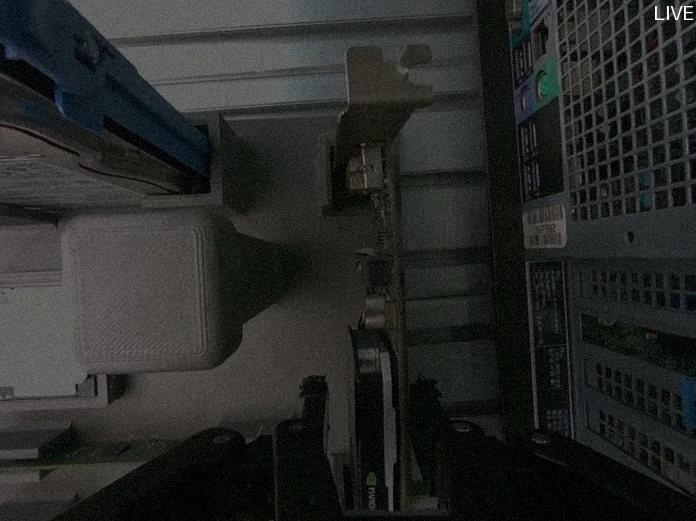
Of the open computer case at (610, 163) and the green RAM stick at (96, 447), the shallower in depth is the open computer case.
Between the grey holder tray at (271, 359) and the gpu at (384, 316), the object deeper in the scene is the grey holder tray.
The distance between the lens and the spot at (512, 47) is 19.9 centimeters.
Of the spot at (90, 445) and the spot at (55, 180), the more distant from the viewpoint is the spot at (90, 445).
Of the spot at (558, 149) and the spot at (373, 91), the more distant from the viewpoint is the spot at (558, 149).
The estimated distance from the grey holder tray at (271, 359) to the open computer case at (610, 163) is 16.7 centimeters.
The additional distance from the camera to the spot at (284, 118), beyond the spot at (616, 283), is 4.6 centimeters.
